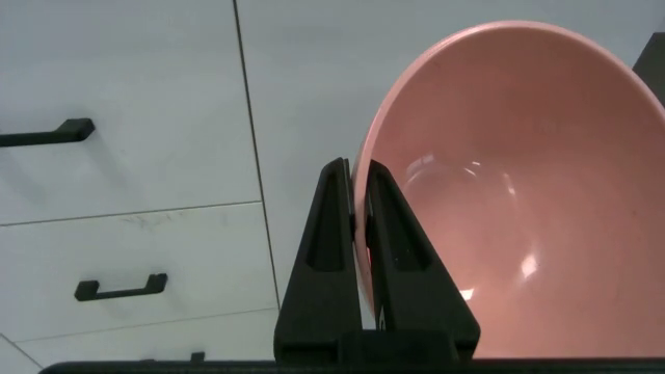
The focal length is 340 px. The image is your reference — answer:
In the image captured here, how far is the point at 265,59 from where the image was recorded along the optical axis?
10.94 inches

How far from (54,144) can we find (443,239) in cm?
33.6

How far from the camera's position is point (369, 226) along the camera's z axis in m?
0.098

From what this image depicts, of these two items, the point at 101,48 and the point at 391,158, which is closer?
the point at 391,158

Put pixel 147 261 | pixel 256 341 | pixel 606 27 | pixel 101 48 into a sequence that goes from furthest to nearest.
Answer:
pixel 256 341 → pixel 147 261 → pixel 606 27 → pixel 101 48

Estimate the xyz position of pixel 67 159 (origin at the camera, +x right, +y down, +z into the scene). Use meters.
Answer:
(-0.244, -0.031, 0.310)

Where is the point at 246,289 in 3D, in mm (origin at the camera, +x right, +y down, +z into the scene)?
(-117, 131, 463)

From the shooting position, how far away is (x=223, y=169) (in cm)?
33.9

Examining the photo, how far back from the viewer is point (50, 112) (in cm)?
28.2

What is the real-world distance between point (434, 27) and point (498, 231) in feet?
0.631

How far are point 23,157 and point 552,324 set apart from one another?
0.417 m

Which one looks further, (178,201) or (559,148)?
(178,201)

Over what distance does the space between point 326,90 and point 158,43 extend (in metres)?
0.138

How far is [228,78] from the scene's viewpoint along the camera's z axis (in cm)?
28.3

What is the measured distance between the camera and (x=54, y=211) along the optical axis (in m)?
0.344

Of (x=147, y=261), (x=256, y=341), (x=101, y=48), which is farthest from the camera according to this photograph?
(x=256, y=341)

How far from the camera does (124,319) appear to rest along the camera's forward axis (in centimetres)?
46.7

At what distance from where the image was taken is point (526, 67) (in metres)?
0.129

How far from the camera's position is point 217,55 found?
27.1 cm

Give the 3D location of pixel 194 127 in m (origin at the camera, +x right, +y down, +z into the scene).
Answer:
(-0.124, -0.060, 0.306)

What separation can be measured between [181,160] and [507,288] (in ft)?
0.957

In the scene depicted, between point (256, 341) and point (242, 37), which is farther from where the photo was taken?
point (256, 341)

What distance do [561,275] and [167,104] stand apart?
30.5 cm
